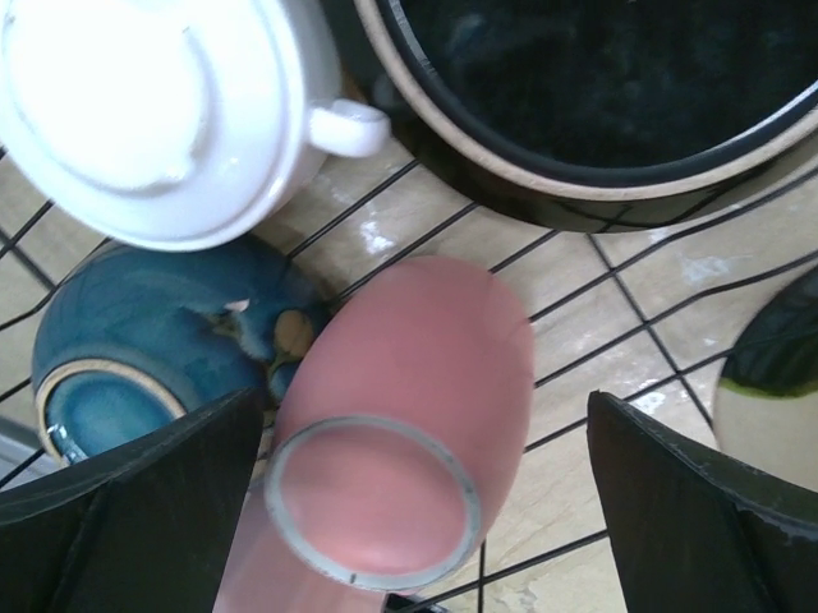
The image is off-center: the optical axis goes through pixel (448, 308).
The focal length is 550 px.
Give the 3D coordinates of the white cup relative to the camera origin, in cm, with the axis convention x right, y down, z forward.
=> (-8.1, -5.6, 15.8)
